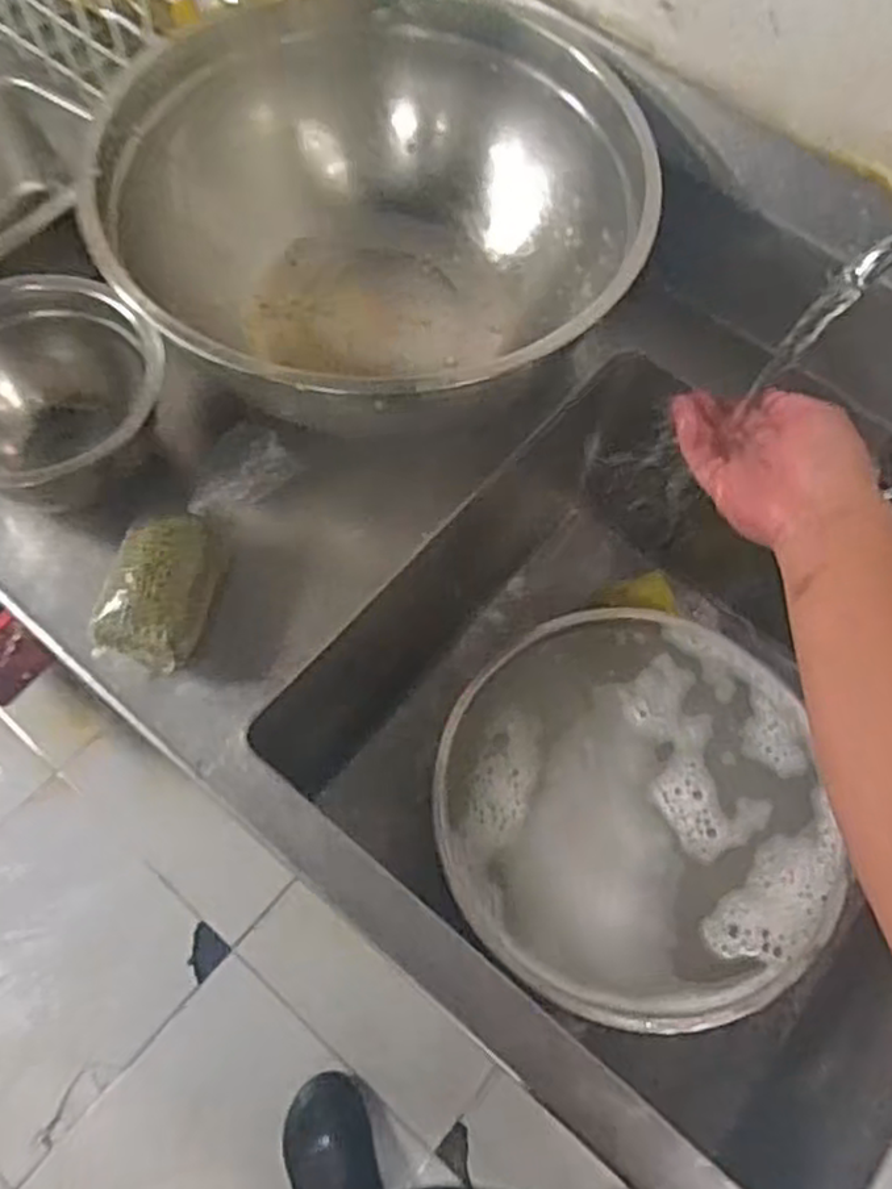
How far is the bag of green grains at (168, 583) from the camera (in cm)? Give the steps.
Edge pixels: (192, 514), (134, 663)
True span ~ 10.6 cm
Span in the image = sqrt((192 - 134)**2 + (663 - 514)**2) = 160 px
Focal length ~ 890 px
Distance from the camera = focal length * true span / span in the image = 890 * 10.6 / 160 = 59.0 cm
